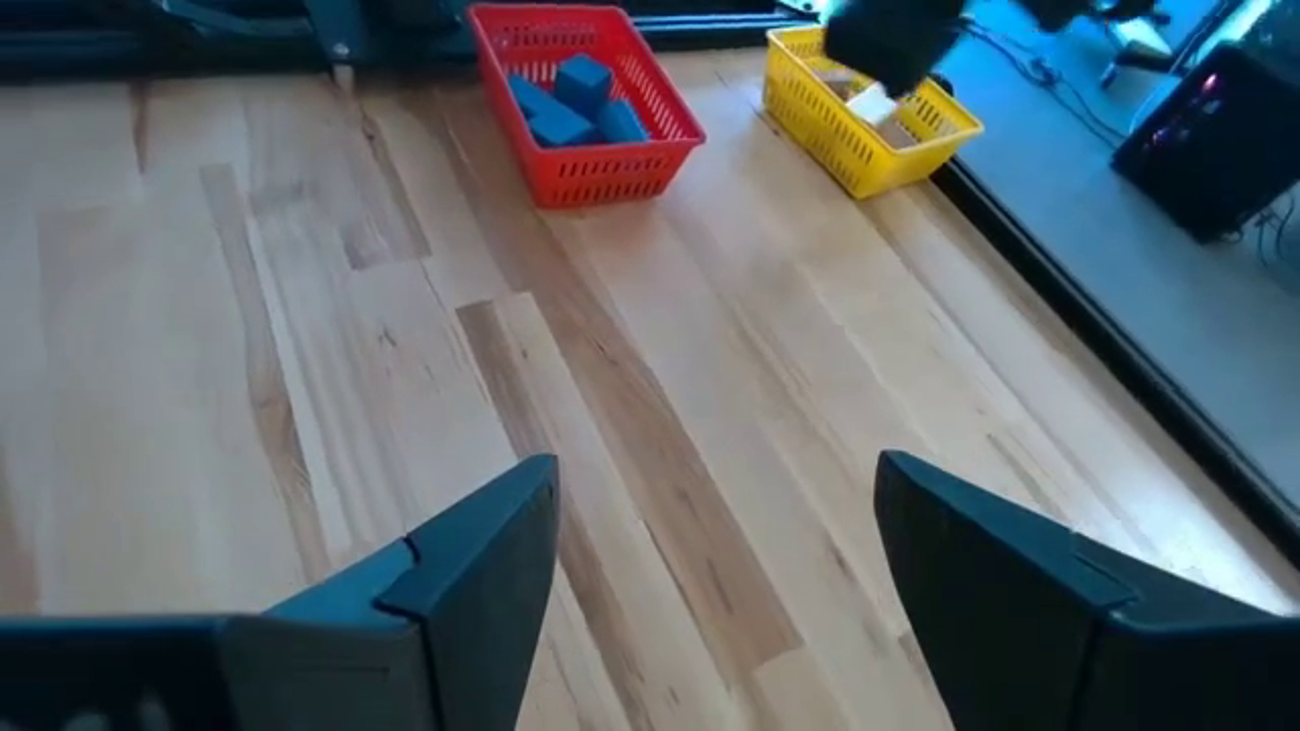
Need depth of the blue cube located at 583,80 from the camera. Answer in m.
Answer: 0.454 m
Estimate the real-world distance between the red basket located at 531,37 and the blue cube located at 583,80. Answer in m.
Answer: 0.054 m
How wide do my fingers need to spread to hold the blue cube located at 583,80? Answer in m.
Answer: 0.038 m
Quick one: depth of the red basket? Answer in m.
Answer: 0.466 m
